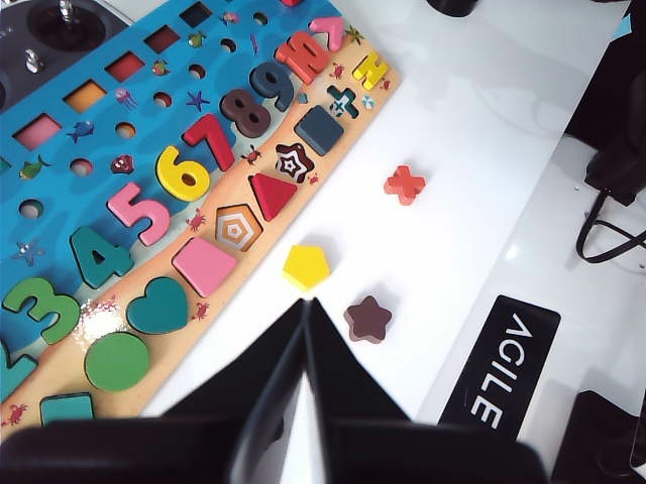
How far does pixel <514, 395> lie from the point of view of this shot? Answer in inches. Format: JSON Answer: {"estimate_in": 18.1}
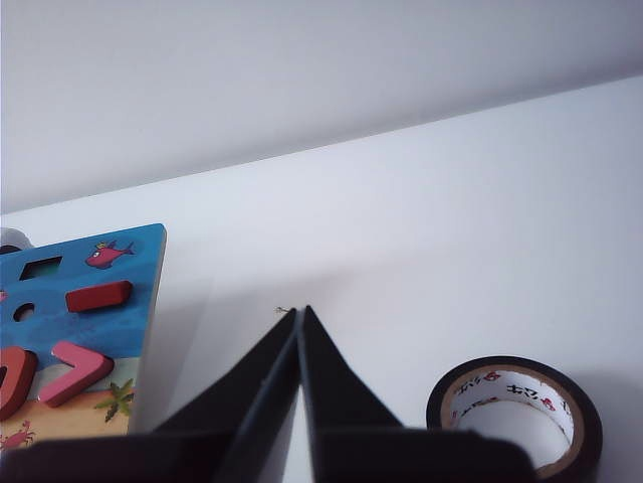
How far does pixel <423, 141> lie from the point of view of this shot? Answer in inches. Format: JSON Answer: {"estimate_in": 19.2}
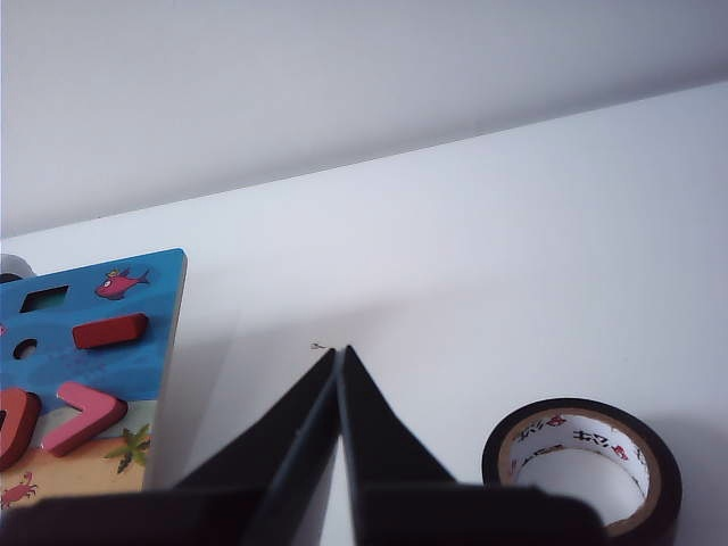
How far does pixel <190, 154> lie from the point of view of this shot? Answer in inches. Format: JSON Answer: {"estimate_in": 22.3}
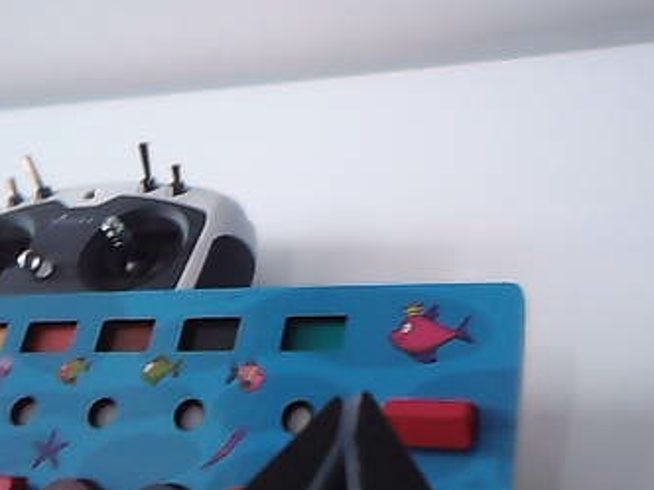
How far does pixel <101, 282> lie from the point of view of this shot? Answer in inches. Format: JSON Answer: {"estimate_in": 16.1}
